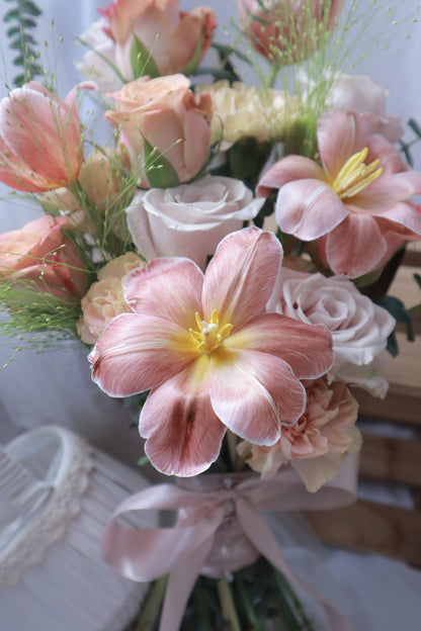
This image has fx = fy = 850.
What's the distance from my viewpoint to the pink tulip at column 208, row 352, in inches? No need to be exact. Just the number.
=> 13
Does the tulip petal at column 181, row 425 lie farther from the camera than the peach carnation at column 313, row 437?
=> No
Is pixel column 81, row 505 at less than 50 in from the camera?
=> Yes
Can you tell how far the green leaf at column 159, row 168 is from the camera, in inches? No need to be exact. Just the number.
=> 15
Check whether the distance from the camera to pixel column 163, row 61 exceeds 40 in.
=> No
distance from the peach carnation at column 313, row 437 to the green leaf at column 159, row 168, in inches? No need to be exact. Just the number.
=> 5
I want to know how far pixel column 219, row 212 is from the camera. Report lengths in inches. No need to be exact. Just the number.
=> 14
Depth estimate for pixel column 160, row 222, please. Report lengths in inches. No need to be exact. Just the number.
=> 14
